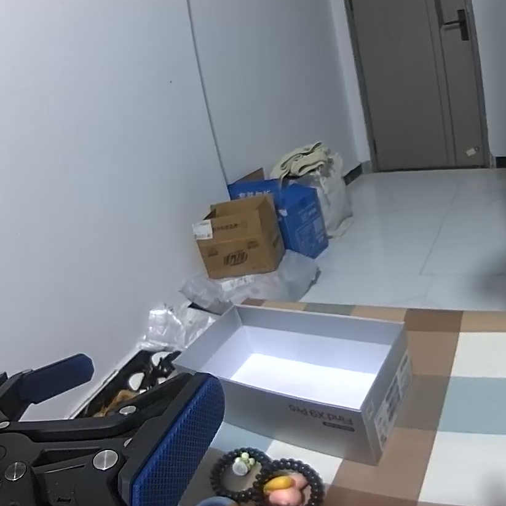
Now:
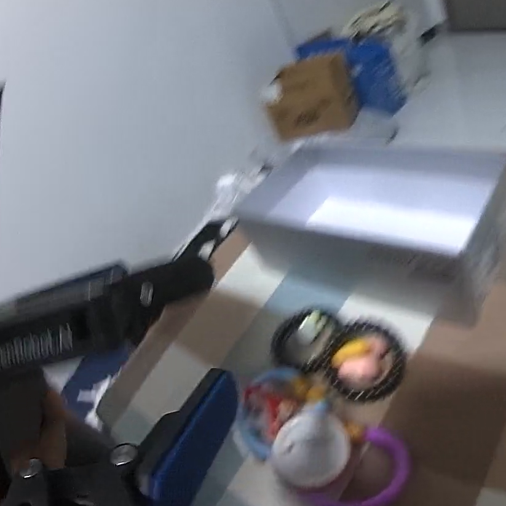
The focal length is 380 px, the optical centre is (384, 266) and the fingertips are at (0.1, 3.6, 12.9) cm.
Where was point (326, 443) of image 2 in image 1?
out of view
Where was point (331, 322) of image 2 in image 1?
[258, 462]
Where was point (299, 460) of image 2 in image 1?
out of view
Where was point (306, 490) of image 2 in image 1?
out of view
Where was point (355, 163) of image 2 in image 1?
[277, 324]
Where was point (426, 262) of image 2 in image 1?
[335, 414]
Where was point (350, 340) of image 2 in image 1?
[275, 476]
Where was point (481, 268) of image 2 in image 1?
[380, 418]
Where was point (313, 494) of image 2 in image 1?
out of view
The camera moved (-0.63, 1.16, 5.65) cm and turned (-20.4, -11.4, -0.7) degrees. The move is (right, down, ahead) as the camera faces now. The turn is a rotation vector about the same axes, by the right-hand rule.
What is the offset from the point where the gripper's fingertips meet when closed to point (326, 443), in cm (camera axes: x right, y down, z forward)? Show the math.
Match in image 1: out of view, so can't triangulate
Estimated depth ≈ 16.8 cm
Right of the camera ≈ -2.8 cm
Down from the camera ≈ 8.5 cm
From the fingertips = (right, down, depth) - fingertips = (-2.8, 8.5, 16.8) - (0.1, 3.6, 12.9) = (-2.9, 4.9, 3.9) cm
Between the fingers? no
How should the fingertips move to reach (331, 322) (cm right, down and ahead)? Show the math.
Match in image 1: (258, 462)
Lens distortion: too large to triangulate
Estimated depth ≈ 24.4 cm
Right of the camera = (x - centre x) × depth / focal length = (331 - 384) × 24.4 / 380 = -3.4 cm
Down from the camera = (y - centre y) × depth / focal length = (322 - 266) × 24.4 / 380 = 3.6 cm
From the fingertips = (right, down, depth) - fingertips = (-3.4, 3.6, 24.4) - (0.1, 3.6, 12.9) = (-3.5, 0.0, 11.5) cm
Between the fingers? no
